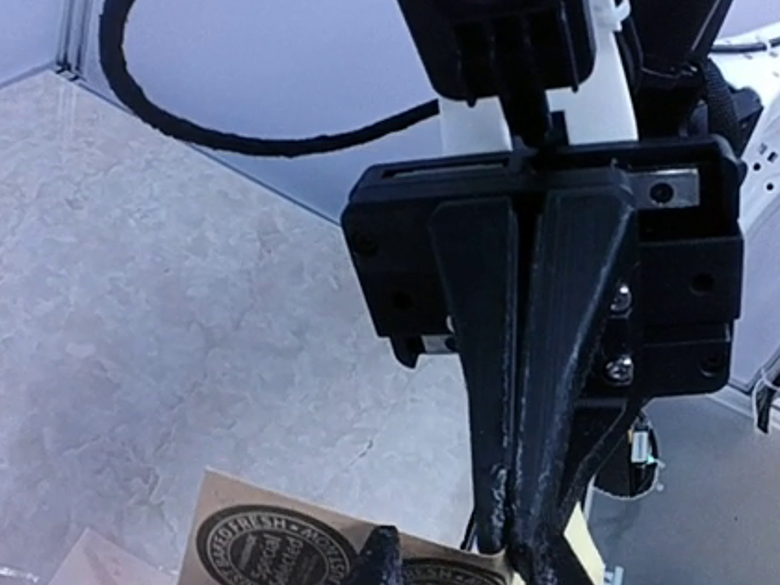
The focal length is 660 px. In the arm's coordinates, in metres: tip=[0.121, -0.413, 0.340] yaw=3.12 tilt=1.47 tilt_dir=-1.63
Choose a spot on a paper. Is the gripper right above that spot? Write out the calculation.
Paper: pixel (266, 561)
Going straight down, the gripper lands at: (455, 560)
Gap right in the image ≈ -0.028 m
Gap up in the image ≈ -0.001 m
Image right, in the arm's axes = (cos(yaw), sin(yaw)) = (cos(3.12), sin(3.12)) = (-1.000, 0.022)
Image up, in the arm's axes = (-sin(yaw), cos(yaw)) = (-0.022, -1.000)
Move = gap right × image right + gap up × image up = -0.028 × (-1.000, 0.022) + (-0.001) × (-0.022, -1.000) = (0.028, 0.000) m
New position = tip + move = (0.121, -0.413) + (0.028, 0.000) = (0.149, -0.413) m
Distance to move = √(0.028² + 0.000²) = 0.028 m
Lined up (within 0.02 m)? 0.028 ≥ 0.02, so no
